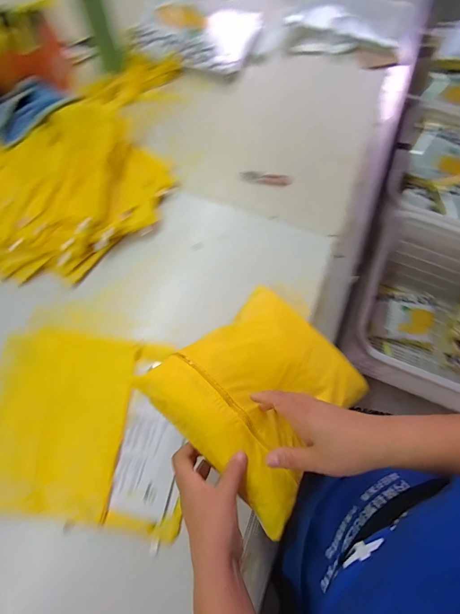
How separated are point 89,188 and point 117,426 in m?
0.44

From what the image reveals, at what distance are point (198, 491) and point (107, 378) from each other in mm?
276

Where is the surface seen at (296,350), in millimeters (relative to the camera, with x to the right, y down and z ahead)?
(99, 65, 477)

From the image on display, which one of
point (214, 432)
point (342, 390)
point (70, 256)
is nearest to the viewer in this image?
point (214, 432)

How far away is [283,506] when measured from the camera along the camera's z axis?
36.2cm

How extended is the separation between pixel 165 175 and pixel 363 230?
1.388ft

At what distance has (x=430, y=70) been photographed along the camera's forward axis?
1.44 metres

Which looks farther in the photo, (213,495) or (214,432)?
(214,432)

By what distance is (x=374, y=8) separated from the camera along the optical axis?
35.56 inches

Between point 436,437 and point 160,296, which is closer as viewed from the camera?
point 436,437

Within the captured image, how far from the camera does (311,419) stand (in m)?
0.33

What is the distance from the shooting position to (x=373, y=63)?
0.83 metres

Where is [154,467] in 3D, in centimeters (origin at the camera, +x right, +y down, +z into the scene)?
(-11.4, 24.0, 47.8)

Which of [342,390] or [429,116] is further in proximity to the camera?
[429,116]

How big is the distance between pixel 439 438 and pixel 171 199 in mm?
573

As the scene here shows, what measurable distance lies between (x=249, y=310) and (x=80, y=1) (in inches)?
30.77

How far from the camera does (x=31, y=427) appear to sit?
506mm

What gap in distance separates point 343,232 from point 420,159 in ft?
3.36

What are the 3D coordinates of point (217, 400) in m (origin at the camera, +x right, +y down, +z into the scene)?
(-0.015, 0.112, 0.384)

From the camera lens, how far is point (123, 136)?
0.66m

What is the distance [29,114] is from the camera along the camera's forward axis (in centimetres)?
66.9

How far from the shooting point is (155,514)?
45.0 cm

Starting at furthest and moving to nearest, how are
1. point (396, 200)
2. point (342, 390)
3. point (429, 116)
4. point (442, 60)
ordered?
point (429, 116)
point (442, 60)
point (396, 200)
point (342, 390)
